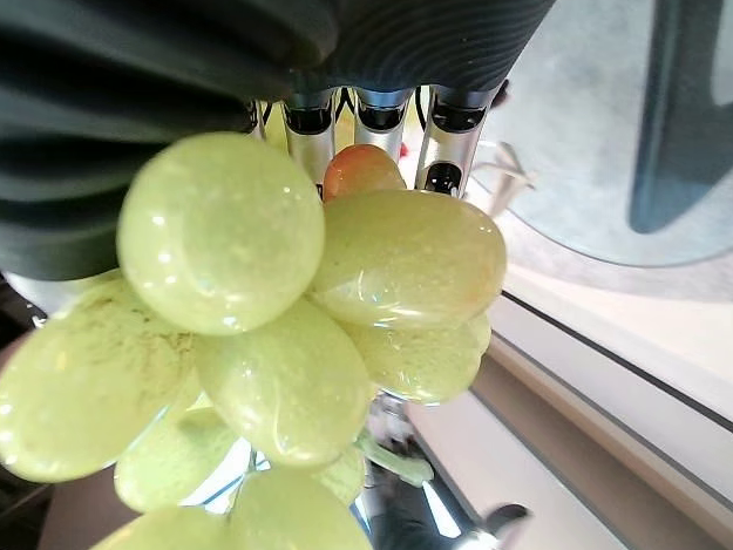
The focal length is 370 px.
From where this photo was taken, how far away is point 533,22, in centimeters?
7.4 centimeters

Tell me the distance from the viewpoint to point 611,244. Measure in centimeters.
71.4 centimeters

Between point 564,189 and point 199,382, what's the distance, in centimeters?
79.5 centimeters

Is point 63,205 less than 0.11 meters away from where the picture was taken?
yes

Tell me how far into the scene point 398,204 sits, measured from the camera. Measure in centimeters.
7.1 centimeters

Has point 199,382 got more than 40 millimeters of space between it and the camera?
yes

